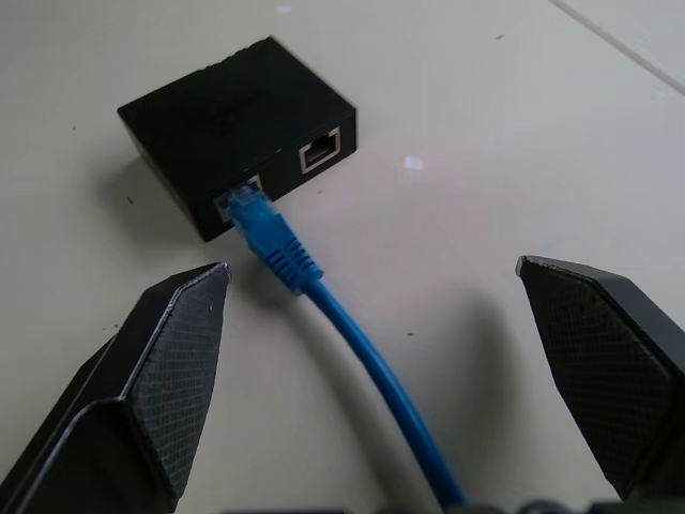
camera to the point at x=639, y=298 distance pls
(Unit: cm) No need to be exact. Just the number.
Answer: 7
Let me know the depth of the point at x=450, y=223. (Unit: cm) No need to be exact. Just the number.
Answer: 13
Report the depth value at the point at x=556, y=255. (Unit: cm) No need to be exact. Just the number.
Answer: 12
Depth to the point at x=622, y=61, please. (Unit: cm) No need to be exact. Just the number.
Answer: 17
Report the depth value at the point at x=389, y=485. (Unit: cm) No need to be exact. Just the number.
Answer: 9
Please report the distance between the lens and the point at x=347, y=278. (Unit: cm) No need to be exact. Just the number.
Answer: 12
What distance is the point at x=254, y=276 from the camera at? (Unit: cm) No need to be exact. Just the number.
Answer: 12
